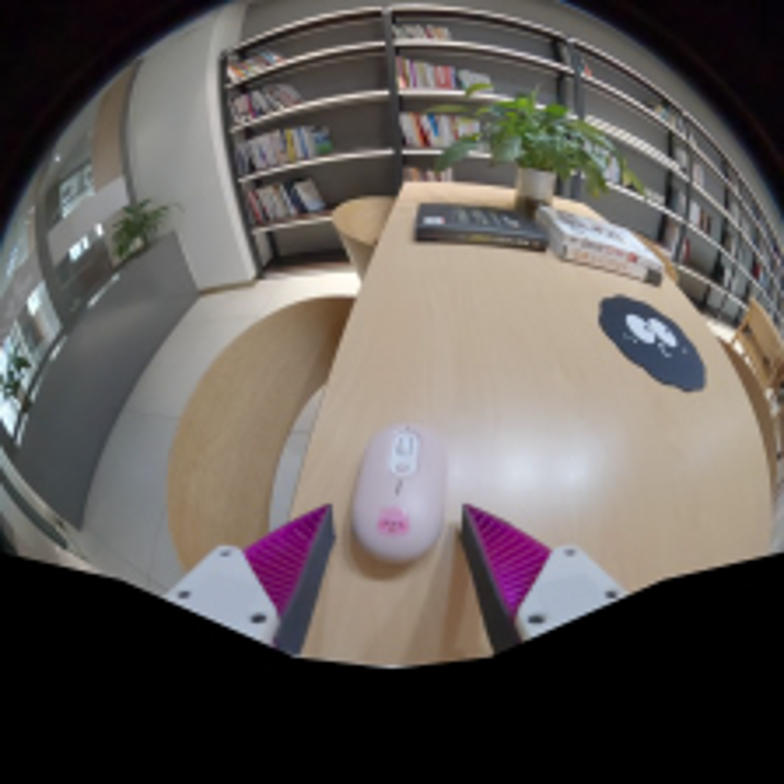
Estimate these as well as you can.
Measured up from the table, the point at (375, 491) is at 3.1 cm.
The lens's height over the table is 21.2 cm.
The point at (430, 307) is 0.0 cm above the table.
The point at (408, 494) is 3.3 cm above the table.
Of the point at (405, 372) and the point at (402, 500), the point at (405, 372) is lower.
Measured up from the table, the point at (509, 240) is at 1.7 cm.
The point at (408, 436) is 2.3 cm above the table.
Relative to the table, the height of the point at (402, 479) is 3.1 cm.
